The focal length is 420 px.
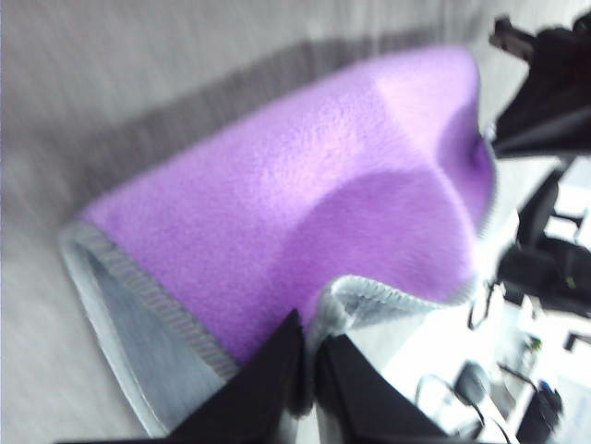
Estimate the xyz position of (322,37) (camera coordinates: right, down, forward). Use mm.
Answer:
(7, -80, 183)

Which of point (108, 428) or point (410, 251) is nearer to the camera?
point (108, 428)

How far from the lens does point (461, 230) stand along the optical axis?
0.215 metres

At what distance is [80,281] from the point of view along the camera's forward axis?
0.429ft

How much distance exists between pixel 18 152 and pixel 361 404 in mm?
105

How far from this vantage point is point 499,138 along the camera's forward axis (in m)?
0.245

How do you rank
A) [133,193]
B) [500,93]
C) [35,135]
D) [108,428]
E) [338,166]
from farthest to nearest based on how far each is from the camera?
[500,93], [338,166], [108,428], [133,193], [35,135]

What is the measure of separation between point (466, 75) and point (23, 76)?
9.92 inches

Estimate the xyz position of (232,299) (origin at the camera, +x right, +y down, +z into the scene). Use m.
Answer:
(-0.027, 0.028, 0.151)

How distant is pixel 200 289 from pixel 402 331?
0.924ft

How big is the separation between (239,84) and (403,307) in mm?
105

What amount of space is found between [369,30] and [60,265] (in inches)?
6.67

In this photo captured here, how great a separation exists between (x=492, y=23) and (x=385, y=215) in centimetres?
20.9

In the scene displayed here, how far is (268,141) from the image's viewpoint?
6.71 inches

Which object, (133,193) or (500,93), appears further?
(500,93)

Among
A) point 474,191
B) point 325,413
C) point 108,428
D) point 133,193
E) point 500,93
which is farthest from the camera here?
point 500,93

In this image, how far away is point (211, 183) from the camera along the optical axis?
154mm

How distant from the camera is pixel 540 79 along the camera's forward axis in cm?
24.1

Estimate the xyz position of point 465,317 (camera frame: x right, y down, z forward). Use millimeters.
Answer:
(210, 128, 559)

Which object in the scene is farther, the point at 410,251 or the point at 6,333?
the point at 410,251

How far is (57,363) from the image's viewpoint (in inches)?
5.37

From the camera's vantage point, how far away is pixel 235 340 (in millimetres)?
138

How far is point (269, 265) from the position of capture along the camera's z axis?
16.9 centimetres
